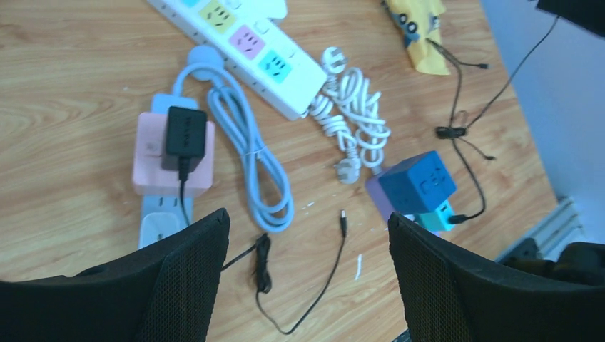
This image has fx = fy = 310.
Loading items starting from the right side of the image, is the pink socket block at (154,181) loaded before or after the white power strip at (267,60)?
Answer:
after
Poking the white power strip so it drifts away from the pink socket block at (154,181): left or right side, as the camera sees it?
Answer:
left
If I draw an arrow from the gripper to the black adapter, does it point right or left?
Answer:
left
